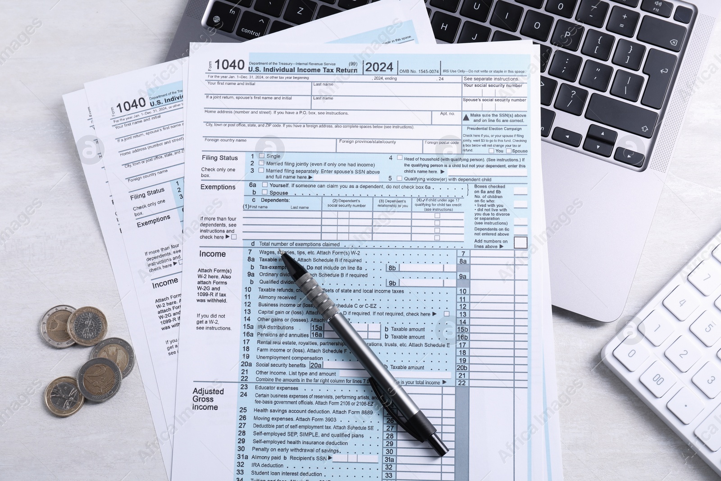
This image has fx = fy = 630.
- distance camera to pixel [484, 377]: 351 millimeters
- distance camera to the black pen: 347 millimeters
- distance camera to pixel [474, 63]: 368 millimeters
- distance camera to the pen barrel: 347 millimeters
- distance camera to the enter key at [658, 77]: 361 millimeters
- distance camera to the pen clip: 351 millimeters
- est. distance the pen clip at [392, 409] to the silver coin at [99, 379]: 169 millimeters
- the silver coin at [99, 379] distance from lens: 360 millimeters
